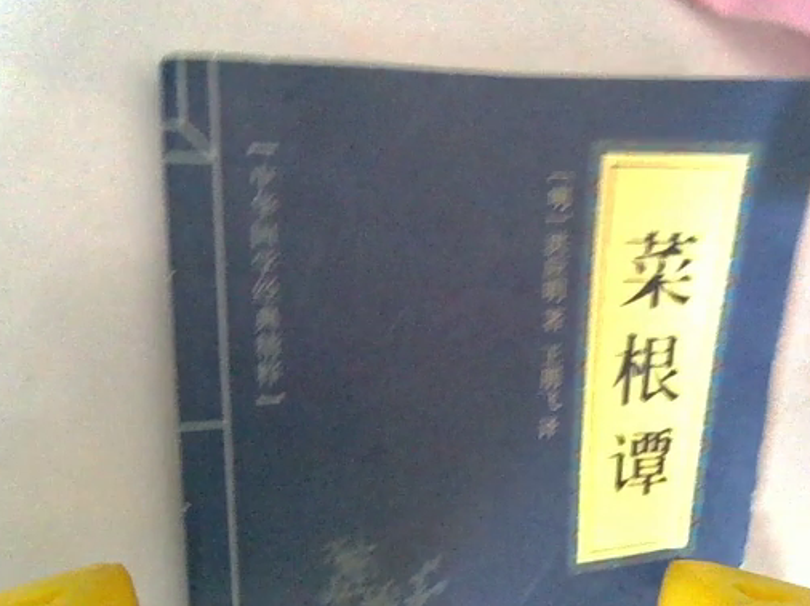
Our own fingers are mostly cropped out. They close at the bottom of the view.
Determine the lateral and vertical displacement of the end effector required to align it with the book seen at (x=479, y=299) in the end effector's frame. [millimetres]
Right: 17 millimetres, up: 27 millimetres.
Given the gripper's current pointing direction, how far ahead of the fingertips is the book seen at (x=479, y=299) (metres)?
0.055 metres.
